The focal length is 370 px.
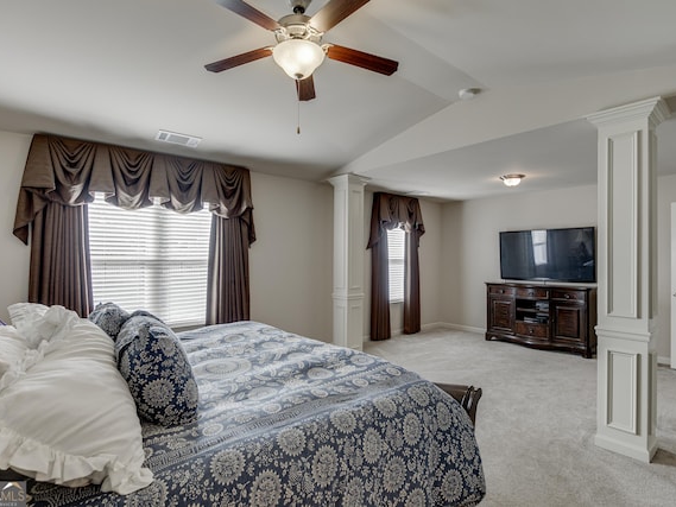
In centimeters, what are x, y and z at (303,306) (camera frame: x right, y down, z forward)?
(-46, 71, 494)

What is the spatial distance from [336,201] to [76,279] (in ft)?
9.49

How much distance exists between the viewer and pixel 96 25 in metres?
2.11

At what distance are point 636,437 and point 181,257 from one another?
4.10 m

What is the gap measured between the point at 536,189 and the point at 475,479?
495 cm

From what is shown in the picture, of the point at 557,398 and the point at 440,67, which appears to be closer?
the point at 440,67

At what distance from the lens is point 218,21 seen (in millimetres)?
2204

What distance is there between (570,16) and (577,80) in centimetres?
82

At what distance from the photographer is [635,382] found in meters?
2.46

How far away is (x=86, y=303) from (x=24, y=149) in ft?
4.55

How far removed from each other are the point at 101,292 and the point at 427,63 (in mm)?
3461

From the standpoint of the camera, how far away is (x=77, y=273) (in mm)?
3201

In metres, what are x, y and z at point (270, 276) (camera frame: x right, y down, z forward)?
(-0.85, 0.28, 4.62)

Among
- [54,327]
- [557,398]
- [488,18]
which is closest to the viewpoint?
[54,327]

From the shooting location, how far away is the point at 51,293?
309 cm

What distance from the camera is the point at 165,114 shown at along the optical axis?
3033mm

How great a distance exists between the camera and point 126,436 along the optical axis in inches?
41.0

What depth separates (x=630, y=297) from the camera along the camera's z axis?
2494 mm

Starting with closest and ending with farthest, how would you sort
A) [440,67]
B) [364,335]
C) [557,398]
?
[440,67] < [557,398] < [364,335]

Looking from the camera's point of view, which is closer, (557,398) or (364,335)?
(557,398)

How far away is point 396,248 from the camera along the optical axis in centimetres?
623

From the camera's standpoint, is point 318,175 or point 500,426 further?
point 318,175

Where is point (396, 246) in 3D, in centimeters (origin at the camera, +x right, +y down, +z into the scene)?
(96, -12, 623)
